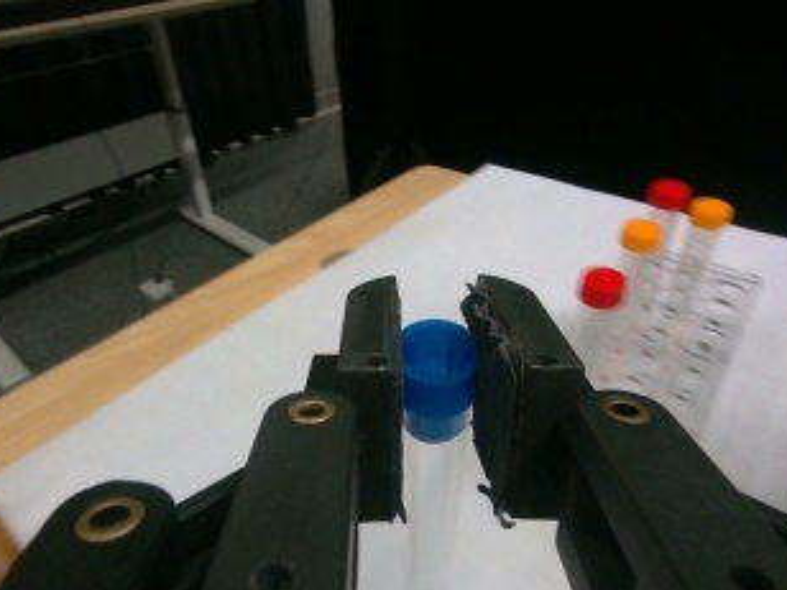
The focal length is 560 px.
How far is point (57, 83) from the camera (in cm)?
172.3
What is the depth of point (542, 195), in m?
0.608
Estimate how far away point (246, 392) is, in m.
0.389
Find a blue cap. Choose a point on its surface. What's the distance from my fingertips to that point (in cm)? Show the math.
Where the fingertips would meet: at (430, 343), depth ≈ 11.4 cm
Blue cap: at (438, 340), depth ≈ 9.8 cm
Forward = object depth - fingertip depth = 9.8 - 11.4 = -1.6 cm
Right of the fingertips ≈ 0.0 cm
Down from the fingertips ≈ -0.2 cm
Distance = sqrt(forward^2 + right^2 + down^2) = sqrt((-1.6)^2 + 0.0^2 + (-0.2)^2) = 1.6 cm
